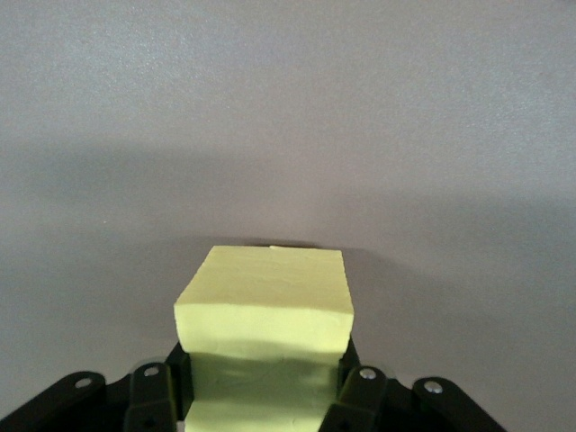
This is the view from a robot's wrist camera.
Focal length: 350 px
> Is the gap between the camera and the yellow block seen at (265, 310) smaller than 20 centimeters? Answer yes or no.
yes
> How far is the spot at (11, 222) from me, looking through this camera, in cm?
21.4 centimeters.
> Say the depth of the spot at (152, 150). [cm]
I'd estimate 19.5 centimeters.
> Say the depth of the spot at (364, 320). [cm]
Somewhere near 20.7 centimeters.
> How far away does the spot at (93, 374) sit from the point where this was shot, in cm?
11.0 centimeters from the camera.
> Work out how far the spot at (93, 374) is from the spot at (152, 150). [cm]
I get 12.3 centimeters.
